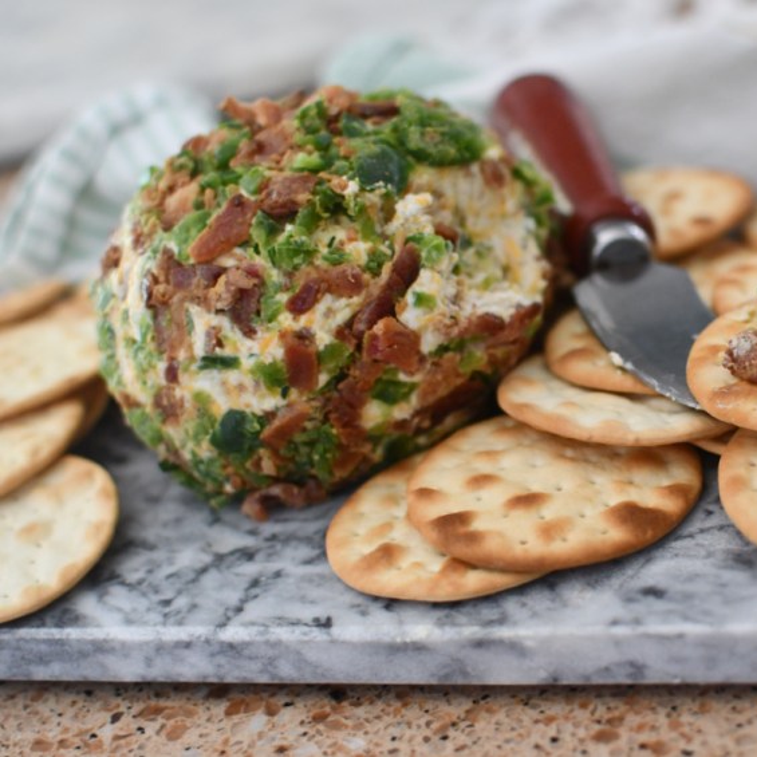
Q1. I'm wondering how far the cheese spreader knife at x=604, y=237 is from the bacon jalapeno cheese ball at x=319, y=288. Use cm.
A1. 8.3 centimetres

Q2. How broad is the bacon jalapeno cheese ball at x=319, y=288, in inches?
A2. 4.1 inches

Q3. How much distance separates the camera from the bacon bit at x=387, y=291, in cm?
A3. 41.0 centimetres

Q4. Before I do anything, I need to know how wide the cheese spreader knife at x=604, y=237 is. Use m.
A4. 0.021 metres

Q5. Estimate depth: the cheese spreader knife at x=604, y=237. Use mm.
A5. 460 millimetres

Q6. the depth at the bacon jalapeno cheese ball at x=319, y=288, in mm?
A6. 407 millimetres

